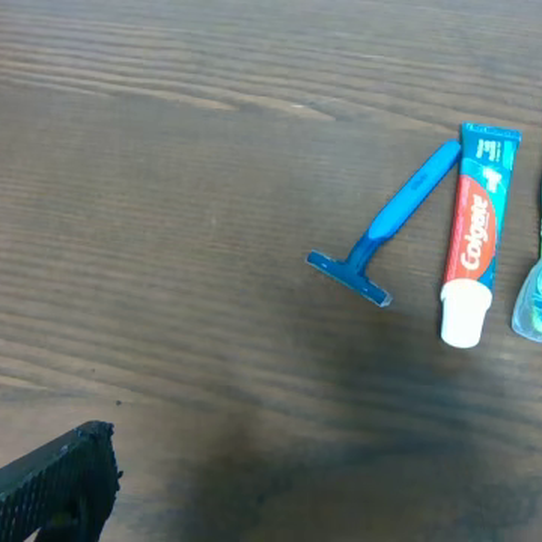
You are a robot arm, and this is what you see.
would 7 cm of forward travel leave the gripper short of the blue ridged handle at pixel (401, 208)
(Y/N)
Y

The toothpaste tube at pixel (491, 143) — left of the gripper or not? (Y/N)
N

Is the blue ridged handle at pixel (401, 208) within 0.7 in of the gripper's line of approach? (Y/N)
N

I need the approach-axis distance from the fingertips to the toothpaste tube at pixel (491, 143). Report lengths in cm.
20.4 cm

